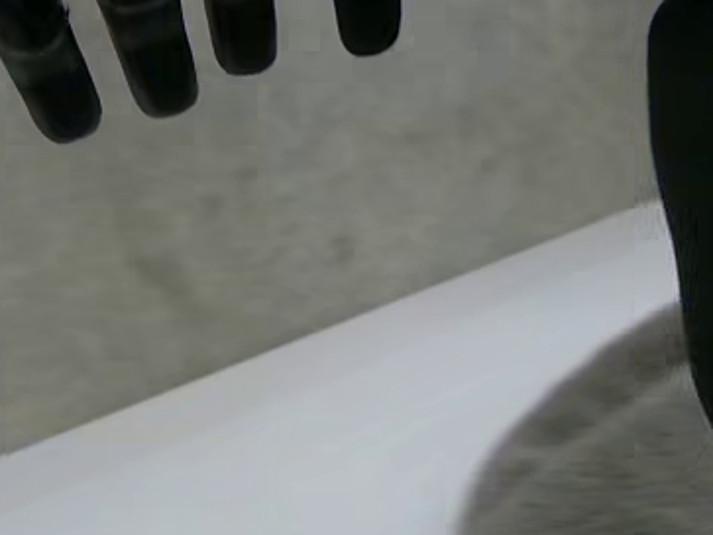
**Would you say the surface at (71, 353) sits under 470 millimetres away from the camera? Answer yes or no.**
no

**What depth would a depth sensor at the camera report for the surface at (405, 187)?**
From the viewpoint of this photo, the surface at (405, 187) is 819 millimetres away.

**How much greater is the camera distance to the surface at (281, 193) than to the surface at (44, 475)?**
The additional distance from the camera to the surface at (281, 193), beyond the surface at (44, 475), is 187 millimetres.

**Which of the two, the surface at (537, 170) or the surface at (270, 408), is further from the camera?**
Comparing the surface at (270, 408) and the surface at (537, 170), the more distant object is the surface at (537, 170).

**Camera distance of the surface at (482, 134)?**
The camera sees the surface at (482, 134) at a depth of 861 millimetres.

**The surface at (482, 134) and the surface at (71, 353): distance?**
Taking depth into account, the surface at (482, 134) and the surface at (71, 353) are 483 millimetres apart.

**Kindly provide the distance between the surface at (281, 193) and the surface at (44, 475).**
In the real scene, the surface at (281, 193) and the surface at (44, 475) are separated by 332 millimetres, point to point.

